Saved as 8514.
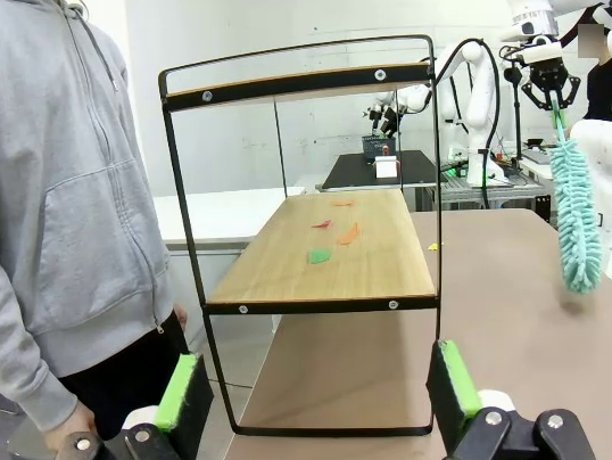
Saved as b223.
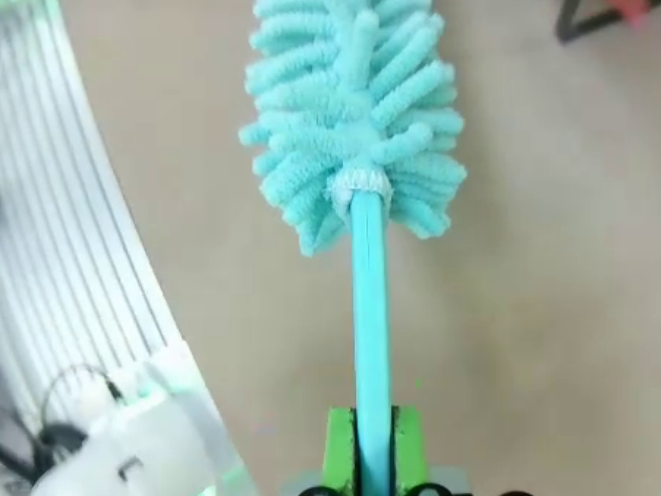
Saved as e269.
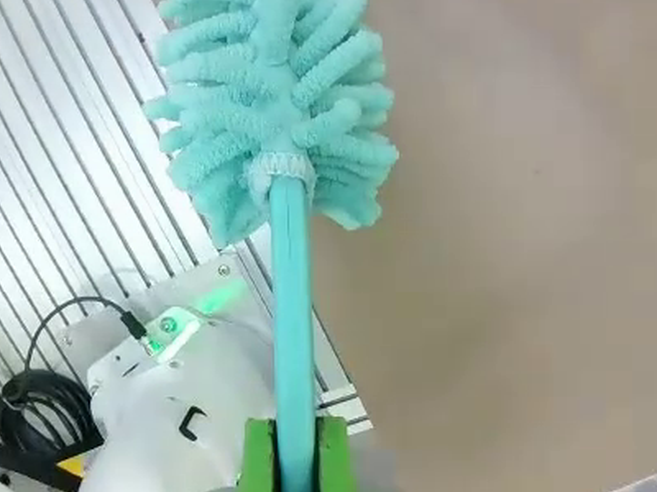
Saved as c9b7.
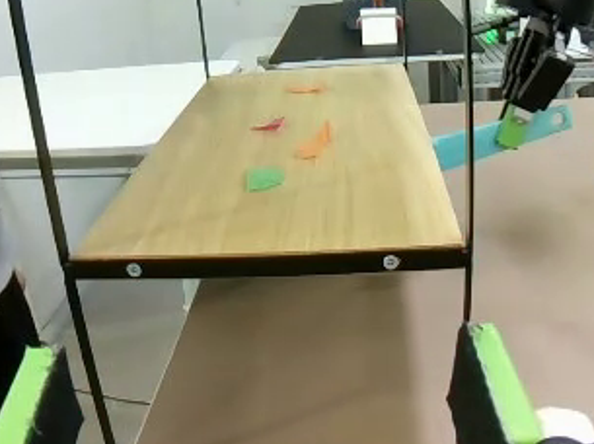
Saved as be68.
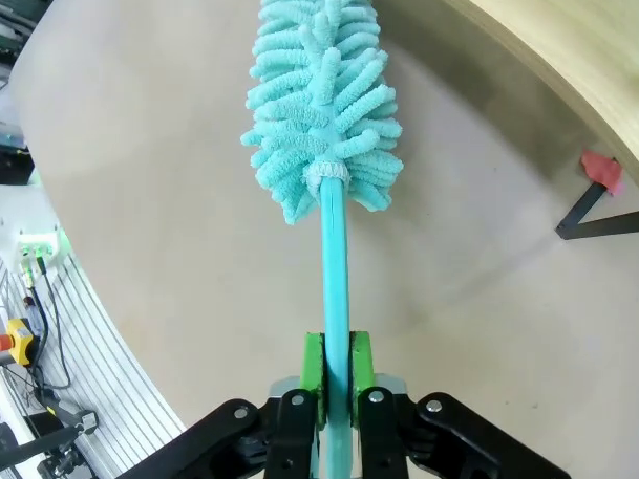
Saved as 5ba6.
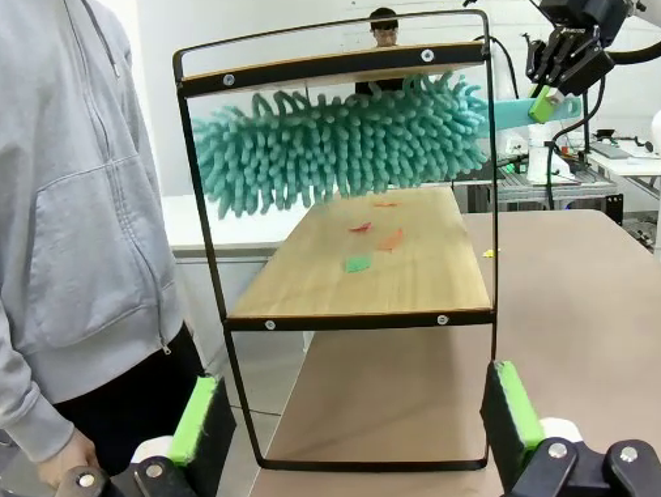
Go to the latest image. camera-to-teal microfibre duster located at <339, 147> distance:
38 centimetres
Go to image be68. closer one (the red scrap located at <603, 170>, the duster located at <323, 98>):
the duster
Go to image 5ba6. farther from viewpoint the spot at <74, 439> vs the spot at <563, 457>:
the spot at <74, 439>
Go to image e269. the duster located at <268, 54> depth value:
15 centimetres
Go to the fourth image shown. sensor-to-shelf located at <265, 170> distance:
44 centimetres
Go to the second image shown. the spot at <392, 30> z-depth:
17 centimetres
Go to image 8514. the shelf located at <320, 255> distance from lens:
43 centimetres
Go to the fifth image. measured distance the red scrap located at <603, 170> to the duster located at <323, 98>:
22 centimetres
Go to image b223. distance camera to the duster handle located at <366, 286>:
14 centimetres
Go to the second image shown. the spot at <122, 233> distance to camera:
65 centimetres
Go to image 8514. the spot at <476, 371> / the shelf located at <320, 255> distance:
24 centimetres
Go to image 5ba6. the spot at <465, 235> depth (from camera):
46 centimetres
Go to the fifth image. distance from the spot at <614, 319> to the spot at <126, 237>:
49 centimetres
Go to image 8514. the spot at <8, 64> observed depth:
36 centimetres
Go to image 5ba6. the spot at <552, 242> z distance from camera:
84 centimetres
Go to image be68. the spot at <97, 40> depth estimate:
45 centimetres
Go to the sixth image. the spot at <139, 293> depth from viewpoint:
58 centimetres
